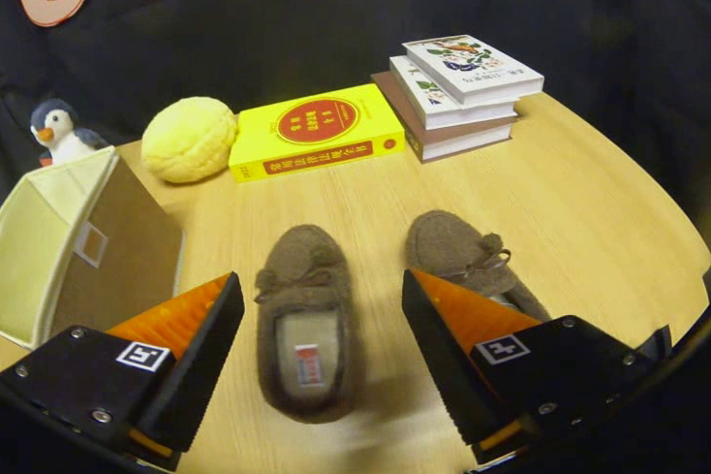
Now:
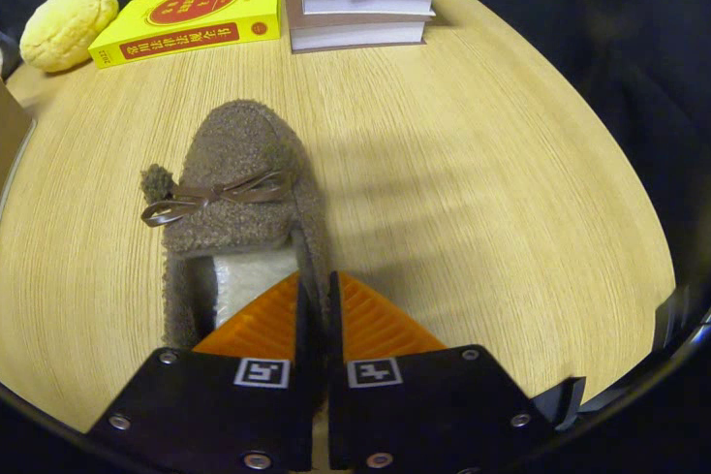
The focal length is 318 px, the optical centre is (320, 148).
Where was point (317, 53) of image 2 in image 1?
[441, 161]
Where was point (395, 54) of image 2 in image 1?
[496, 152]
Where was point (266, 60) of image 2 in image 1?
[404, 171]
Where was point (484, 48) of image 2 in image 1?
[553, 132]
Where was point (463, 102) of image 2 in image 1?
[554, 182]
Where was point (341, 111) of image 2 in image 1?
[480, 206]
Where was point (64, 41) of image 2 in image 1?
[199, 155]
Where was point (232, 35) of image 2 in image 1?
[368, 151]
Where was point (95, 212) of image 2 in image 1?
hidden
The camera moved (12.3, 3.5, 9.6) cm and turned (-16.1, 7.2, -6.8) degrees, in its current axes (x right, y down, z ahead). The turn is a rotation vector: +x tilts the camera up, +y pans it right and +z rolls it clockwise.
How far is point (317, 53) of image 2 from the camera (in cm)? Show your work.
Match in image 1: (441, 161)
Lens distortion: too large to triangulate
Depth by eye ≈ 33.9 cm
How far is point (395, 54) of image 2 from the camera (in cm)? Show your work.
Match in image 1: (496, 152)
Lens distortion: too large to triangulate
Depth by eye ≈ 33.5 cm
